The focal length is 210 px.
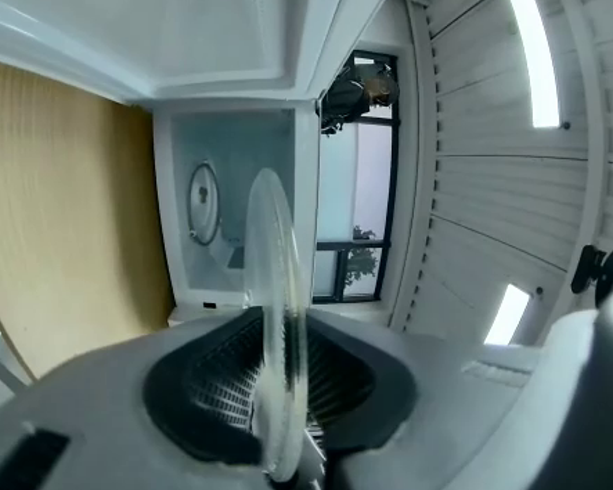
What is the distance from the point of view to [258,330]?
0.341 ft

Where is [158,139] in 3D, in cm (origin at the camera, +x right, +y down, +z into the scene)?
(-20.1, -14.2, 21.6)

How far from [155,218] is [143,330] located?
6.98 inches

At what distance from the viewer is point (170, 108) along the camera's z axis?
20.6 cm

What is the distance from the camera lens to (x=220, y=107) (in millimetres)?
223

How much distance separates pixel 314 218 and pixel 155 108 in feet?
0.91

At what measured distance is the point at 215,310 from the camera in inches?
12.95

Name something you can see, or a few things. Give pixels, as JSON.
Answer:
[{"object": "plate", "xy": [274, 288]}]

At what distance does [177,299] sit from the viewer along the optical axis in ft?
1.02

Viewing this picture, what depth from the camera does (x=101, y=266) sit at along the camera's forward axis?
0.17 metres

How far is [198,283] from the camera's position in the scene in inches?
12.93

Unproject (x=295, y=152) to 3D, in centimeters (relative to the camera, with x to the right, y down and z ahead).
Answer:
(-1.2, -12.4, 26.5)

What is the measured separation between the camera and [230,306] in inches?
13.05
